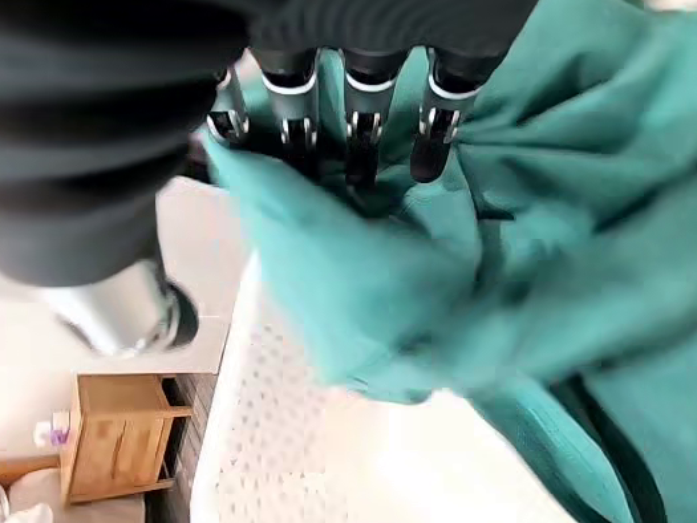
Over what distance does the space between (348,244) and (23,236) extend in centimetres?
8.0

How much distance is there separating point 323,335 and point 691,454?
0.14 metres

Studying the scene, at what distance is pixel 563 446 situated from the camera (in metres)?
0.17

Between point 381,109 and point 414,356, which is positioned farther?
point 414,356

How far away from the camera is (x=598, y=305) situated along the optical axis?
0.15 metres

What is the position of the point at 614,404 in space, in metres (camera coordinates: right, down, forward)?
(0.108, 0.058, 0.164)

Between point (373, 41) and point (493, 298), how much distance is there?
0.361ft

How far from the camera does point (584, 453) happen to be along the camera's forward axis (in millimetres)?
159

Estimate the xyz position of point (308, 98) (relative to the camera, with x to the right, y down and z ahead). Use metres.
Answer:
(-0.010, -0.042, 0.105)

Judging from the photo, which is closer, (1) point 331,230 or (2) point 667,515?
(1) point 331,230

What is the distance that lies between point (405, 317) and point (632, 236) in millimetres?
90

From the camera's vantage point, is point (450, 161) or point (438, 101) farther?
point (450, 161)

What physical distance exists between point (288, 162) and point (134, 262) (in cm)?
6.4

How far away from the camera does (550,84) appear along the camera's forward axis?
6.64 inches

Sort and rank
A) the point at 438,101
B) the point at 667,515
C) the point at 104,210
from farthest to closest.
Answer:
the point at 667,515, the point at 438,101, the point at 104,210

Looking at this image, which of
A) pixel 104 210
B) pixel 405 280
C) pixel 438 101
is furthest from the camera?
pixel 405 280

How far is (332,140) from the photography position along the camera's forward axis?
0.488 ft

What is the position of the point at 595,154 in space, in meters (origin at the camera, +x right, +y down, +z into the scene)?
(0.090, -0.039, 0.150)

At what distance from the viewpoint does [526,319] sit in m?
0.15

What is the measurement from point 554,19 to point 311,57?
12.1cm

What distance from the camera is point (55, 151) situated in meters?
0.05

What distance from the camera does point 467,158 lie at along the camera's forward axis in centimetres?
17.1

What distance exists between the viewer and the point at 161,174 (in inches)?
2.63
